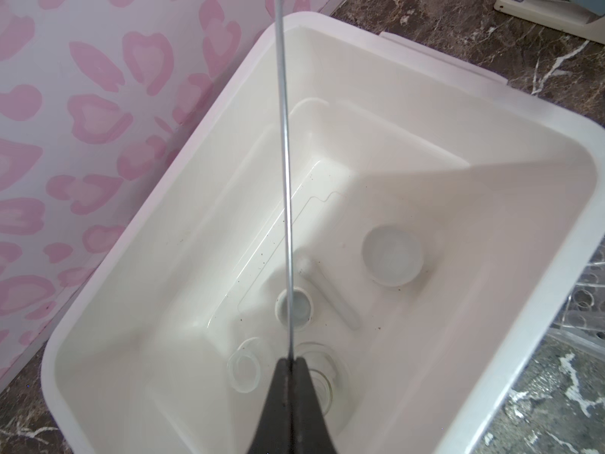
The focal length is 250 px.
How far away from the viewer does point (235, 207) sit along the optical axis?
25.8 centimetres

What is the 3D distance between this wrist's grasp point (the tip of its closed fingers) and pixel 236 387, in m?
0.17

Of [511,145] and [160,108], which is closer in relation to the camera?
[511,145]

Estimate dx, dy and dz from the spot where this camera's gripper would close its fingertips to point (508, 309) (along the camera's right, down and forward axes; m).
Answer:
(0.112, -0.011, 0.044)

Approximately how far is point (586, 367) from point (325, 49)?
364mm

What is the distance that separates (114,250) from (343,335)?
0.792 feet

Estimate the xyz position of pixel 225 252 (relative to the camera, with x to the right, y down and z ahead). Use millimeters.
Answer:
(-88, 28, 287)

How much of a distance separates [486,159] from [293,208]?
0.21 m

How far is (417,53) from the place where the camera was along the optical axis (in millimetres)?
167

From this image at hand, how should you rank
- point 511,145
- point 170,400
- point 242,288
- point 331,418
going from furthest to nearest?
point 242,288
point 331,418
point 170,400
point 511,145

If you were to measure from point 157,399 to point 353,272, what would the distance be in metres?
0.23

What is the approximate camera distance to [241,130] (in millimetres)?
212

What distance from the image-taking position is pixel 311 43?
196mm

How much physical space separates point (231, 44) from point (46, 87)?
0.22 meters

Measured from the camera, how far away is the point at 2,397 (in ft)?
1.23

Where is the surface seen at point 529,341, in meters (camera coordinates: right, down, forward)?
(0.106, 0.050, 0.125)

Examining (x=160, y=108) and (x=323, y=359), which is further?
(x=160, y=108)

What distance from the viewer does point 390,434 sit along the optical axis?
0.549 ft

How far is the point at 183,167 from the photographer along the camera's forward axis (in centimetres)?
18.5

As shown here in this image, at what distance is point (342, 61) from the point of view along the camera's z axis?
0.632ft

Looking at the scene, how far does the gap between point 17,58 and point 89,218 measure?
0.647 ft

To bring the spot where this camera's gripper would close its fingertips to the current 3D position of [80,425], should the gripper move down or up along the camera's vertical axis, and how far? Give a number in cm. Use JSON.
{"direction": "down", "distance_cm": 7.3}

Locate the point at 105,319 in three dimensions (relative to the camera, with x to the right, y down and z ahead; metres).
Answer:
(-0.159, 0.070, 0.197)

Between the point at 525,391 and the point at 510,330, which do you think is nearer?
the point at 510,330

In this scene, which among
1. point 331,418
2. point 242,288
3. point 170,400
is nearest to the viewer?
point 170,400

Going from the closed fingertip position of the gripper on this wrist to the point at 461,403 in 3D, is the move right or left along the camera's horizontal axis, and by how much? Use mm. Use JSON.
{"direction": "right", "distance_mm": 81}

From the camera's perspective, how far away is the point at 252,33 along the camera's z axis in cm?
36.4
